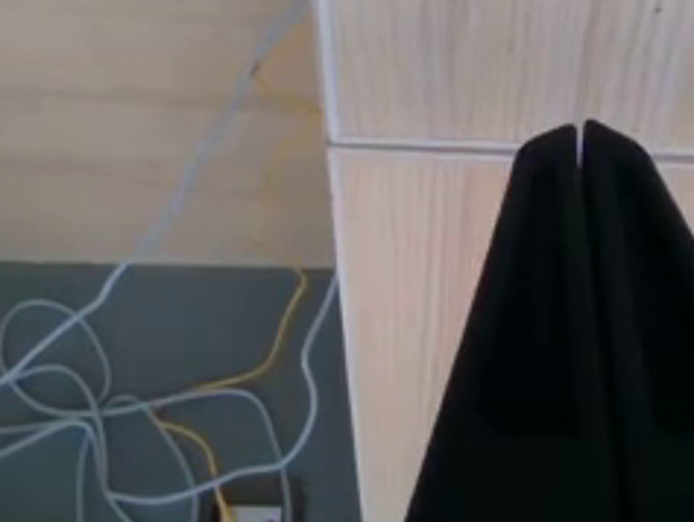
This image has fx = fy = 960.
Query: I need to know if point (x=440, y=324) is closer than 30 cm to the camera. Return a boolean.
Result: False
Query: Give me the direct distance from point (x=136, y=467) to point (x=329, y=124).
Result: Approximately 84.3 cm.
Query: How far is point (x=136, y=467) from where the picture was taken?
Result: Its depth is about 111.9 cm.
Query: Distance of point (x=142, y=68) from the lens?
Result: Looks like 97.0 cm.
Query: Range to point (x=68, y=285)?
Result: Around 124.1 cm.
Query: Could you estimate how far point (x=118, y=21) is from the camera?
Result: About 92.3 cm.
